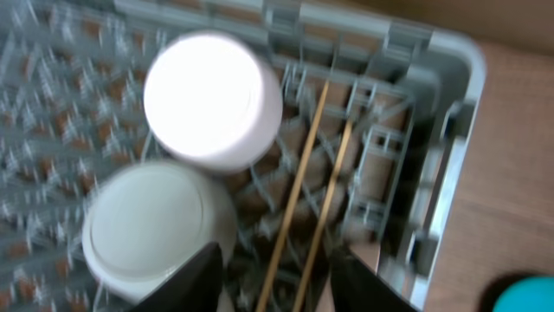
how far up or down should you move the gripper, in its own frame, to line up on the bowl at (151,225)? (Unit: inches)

down: 2.4

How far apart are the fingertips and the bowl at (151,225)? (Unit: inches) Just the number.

5.5

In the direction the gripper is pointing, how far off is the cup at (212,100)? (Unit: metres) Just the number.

0.145

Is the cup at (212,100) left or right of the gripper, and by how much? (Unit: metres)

left: 0.050

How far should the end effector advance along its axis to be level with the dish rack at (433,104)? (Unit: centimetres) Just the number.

16.2

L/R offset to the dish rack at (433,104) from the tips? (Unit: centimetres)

right: 13.2

